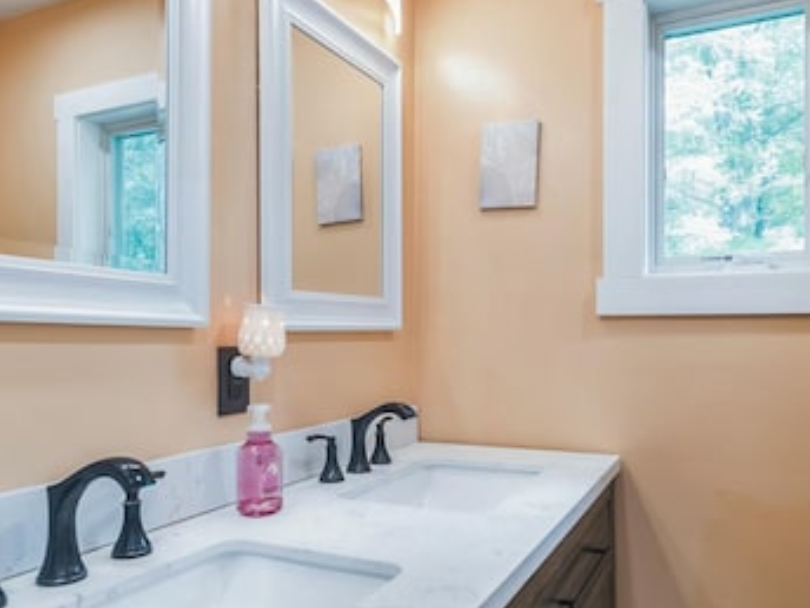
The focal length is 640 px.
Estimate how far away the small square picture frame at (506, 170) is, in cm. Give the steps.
Edges: (510, 120), (510, 210)
Actual span ≈ 23.8 cm
Span in pixels = 210 − 120 = 90 px
Depth = focal length × actual span ÷ span in pixels = 640 × 23.8 ÷ 90 = 169.2 cm
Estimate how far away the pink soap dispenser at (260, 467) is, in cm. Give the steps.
Edges: (260, 403), (260, 517)
Actual span ≈ 19.1 cm
Span in pixels = 517 − 403 = 114 px
Depth = focal length × actual span ÷ span in pixels = 640 × 19.1 ÷ 114 = 107.2 cm
